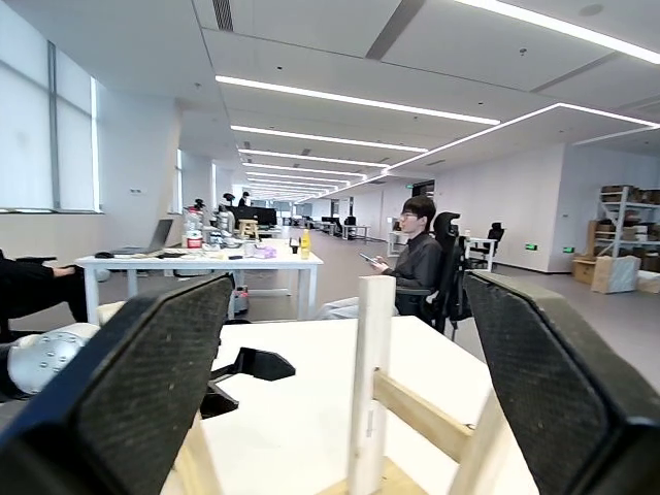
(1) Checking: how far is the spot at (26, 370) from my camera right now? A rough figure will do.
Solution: approx. 12 in
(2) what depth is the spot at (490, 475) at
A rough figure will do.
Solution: approx. 8 in
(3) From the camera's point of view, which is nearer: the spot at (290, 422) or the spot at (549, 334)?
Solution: the spot at (549, 334)
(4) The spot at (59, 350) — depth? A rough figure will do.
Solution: approx. 12 in
